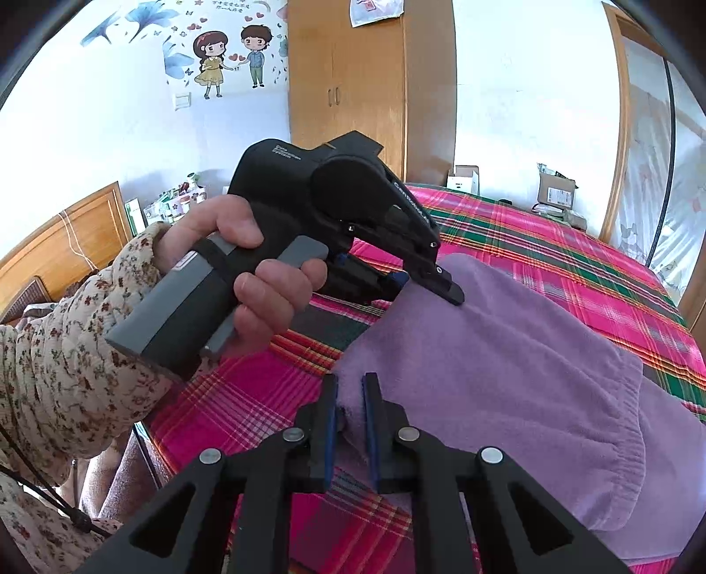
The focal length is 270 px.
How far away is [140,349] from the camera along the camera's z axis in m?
0.09

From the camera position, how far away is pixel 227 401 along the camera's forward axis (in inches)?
6.65

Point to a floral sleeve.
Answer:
(66, 375)

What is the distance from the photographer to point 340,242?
158 millimetres

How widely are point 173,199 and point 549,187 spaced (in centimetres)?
174.6

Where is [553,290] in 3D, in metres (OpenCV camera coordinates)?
(0.251, -0.024, 0.266)

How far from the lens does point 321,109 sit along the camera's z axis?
1140 millimetres

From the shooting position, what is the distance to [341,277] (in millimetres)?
211

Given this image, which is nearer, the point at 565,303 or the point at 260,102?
the point at 565,303

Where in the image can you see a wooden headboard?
[58, 247]

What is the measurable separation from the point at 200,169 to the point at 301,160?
1.42 metres

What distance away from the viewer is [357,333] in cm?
22.2

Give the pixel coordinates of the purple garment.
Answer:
[507, 353]

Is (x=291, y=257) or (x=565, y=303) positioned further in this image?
(x=565, y=303)

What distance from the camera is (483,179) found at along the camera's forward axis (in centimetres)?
129.8

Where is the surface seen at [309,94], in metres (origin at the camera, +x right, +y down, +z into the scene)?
(-0.230, -1.185, 1.130)

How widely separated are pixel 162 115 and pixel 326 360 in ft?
4.85

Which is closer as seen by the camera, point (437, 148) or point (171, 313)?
point (171, 313)

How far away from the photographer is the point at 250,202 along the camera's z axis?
0.14 meters

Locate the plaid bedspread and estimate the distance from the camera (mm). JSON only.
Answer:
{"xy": [551, 247], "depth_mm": 366}

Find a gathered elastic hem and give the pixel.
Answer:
[618, 441]

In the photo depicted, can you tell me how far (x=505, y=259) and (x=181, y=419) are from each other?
40.0 cm
